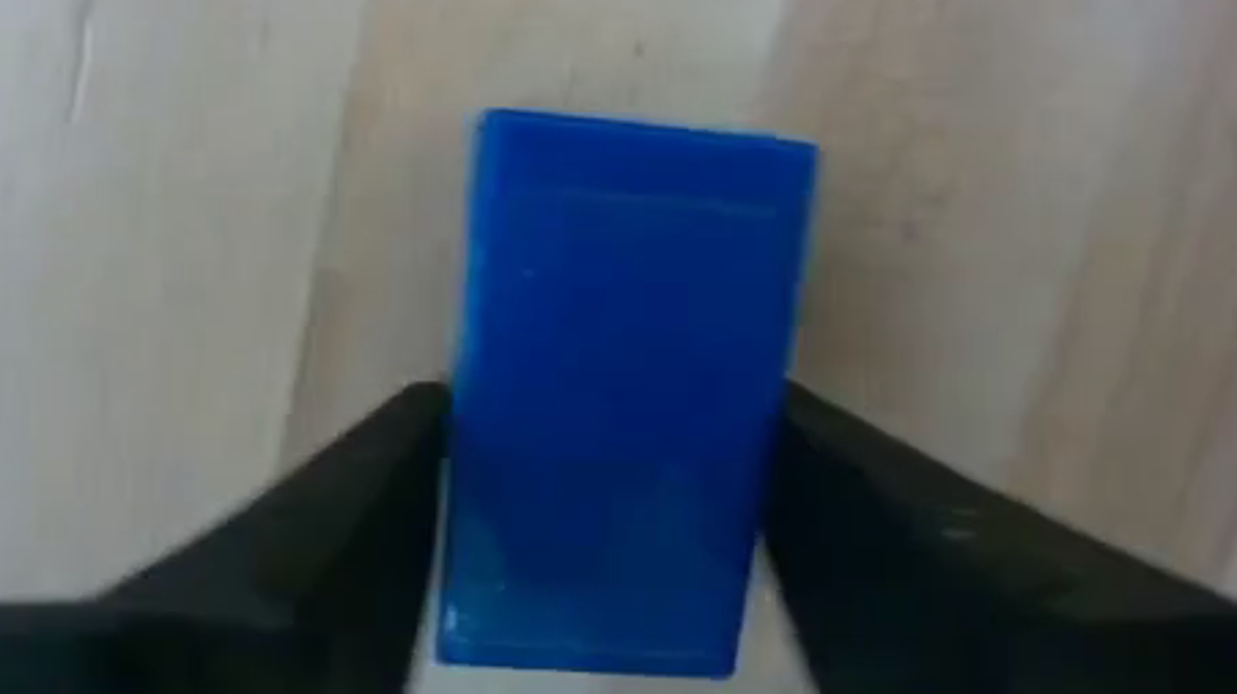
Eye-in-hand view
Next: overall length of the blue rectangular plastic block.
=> about 0.058 m
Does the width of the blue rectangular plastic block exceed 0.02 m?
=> yes
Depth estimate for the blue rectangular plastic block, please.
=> about 0.090 m
